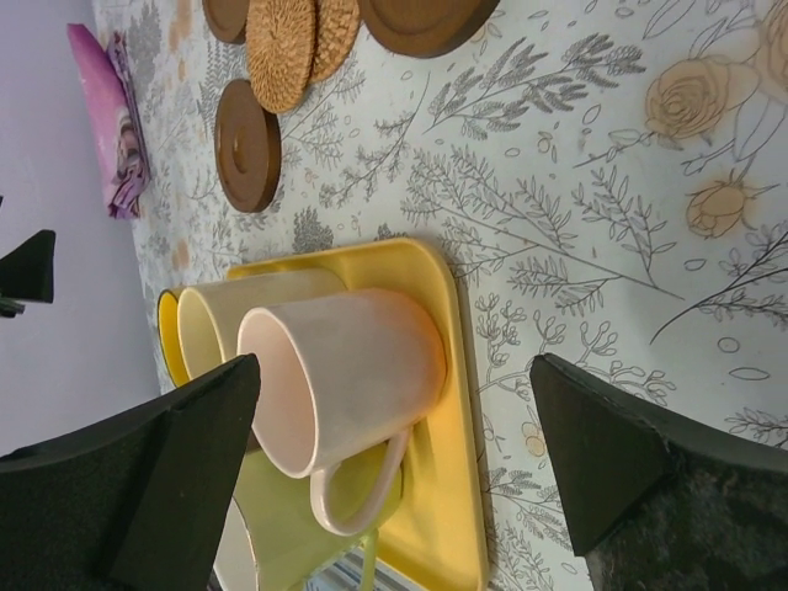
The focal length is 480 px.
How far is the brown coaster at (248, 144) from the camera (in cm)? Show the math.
Real span: about 10.5 cm
Edges: (247, 80), (247, 212)
Span in pixels = 212 - 80 = 132 px
Distance from the camera = focal length * real span / span in pixels = 480 * 10.5 / 132 = 38.2 cm
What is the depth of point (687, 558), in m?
0.070
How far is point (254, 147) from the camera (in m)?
0.394
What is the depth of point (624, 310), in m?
0.193
